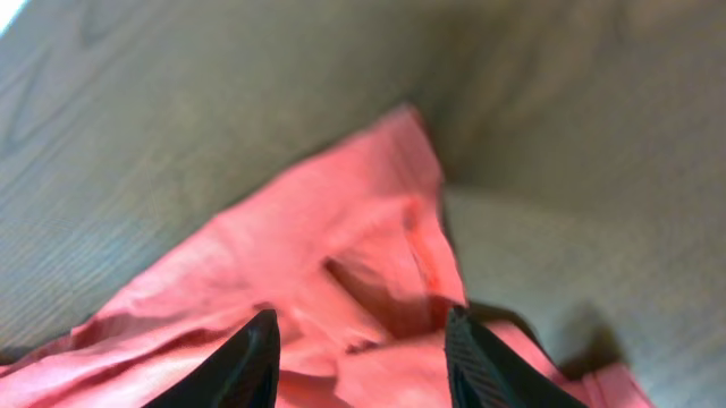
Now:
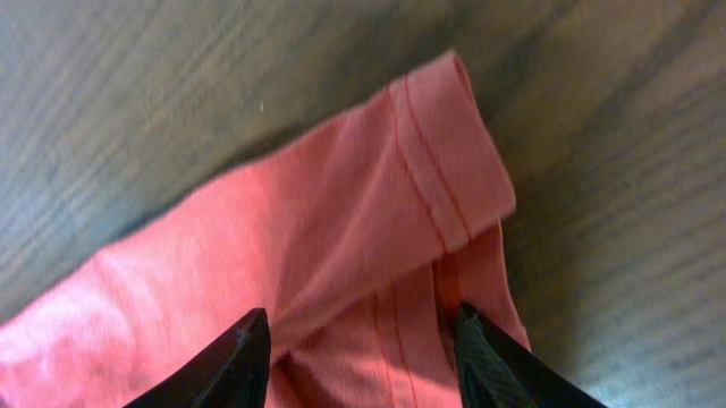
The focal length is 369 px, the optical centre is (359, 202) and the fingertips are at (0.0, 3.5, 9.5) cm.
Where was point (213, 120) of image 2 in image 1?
[285, 141]
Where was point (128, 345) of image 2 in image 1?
[233, 268]
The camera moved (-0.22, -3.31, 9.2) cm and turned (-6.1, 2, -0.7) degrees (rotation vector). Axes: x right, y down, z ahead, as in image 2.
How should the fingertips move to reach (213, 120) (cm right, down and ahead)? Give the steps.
Same point in image 1: (285, 141)
Lens distortion: small
Without the rotation = (285, 141) rotated by (6.1, -2, 0.7) degrees = (271, 98)
Shift in x = 271 - 213 = 58 px
Pixels from centre = 271 - 359 = -88 px
Depth = (focal length * move right - pixels from centre * move ahead) / shift = (369 * (-0.22) - (-88) * 9.2) / 58 = (-81.18 - (-809.6)) / 58 = 728.42 / 58 = 12.6 cm
Right of the camera = (x - centre x) * depth / focal length = (213 - 359) * 12.6 / 369 = -5.0 cm
Down from the camera = (y - centre y) * depth / focal length = (120 - 202) * 12.6 / 369 = -2.8 cm
Offset = (right, down, depth) - fingertips = (-5.0, -2.8, 12.6) - (0.0, 3.5, 9.5) = (-5.0, -6.3, 3.1) cm
Is that point where the fingertips would close? no
